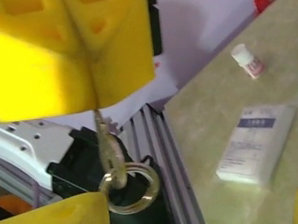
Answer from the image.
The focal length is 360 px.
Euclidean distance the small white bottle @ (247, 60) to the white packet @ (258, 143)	16 cm
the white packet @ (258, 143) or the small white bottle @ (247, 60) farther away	the small white bottle
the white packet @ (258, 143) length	10 cm
